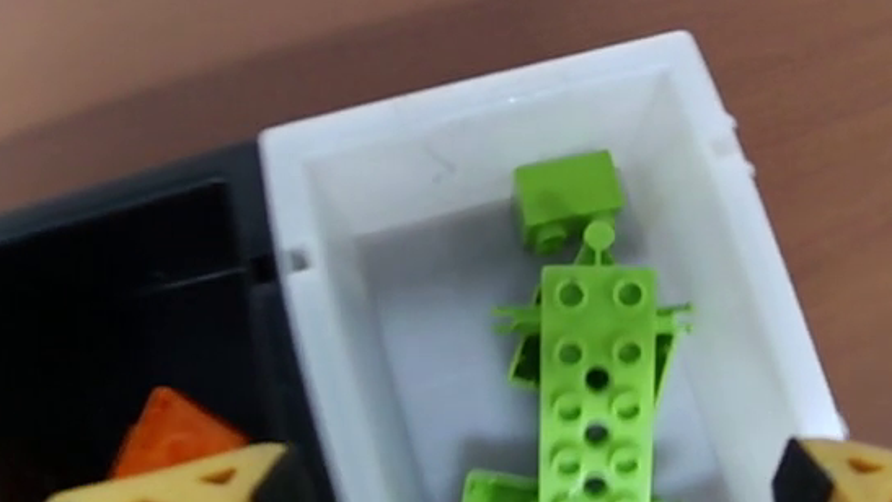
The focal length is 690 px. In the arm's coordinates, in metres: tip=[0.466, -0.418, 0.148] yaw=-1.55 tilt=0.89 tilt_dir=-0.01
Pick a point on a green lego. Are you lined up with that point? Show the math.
Green lego: pixel (561, 194)
Going straight down, the gripper lands at: (516, 463)
Offset right in the picture ≈ 0.013 m
Offset up in the picture ≈ 0.082 m
Picture right, in the arm's axes = (cos(yaw), sin(yaw)) = (cos(-1.55), sin(-1.55)) = (0.021, -1.000)
Picture up, in the arm's axes = (-sin(yaw), cos(yaw)) = (1.000, 0.021)
Move = offset right × picture right + offset up × picture up = 0.013 × (0.021, -1.000) + 0.082 × (1.000, 0.021) = (0.082, -0.011) m
Goal = tip + move = (0.466, -0.418) + (0.082, -0.011) = (0.548, -0.429) m
Distance to move = √(0.082² + (-0.011)²) = 0.083 m
Lined up (within 0.02 m)? 0.083 ≥ 0.02, so no
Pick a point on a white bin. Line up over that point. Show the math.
White bin: pixel (390, 194)
Going straight down, the gripper lands at: (516, 463)
Offset right in the picture ≈ -0.038 m
Offset up in the picture ≈ 0.079 m
Picture right, in the arm's axes = (cos(yaw), sin(yaw)) = (cos(-1.55), sin(-1.55)) = (0.021, -1.000)
Picture up, in the arm's axes = (-sin(yaw), cos(yaw)) = (1.000, 0.021)
Move = offset right × picture right + offset up × picture up = -0.038 × (0.021, -1.000) + 0.079 × (1.000, 0.021) = (0.078, 0.040) m
Goal = tip + move = (0.466, -0.418) + (0.078, 0.040) = (0.544, -0.378) m
Distance to move = √(0.078² + 0.040²) = 0.088 m
Lined up already (within 0.02 m)? 0.088 ≥ 0.02, so no
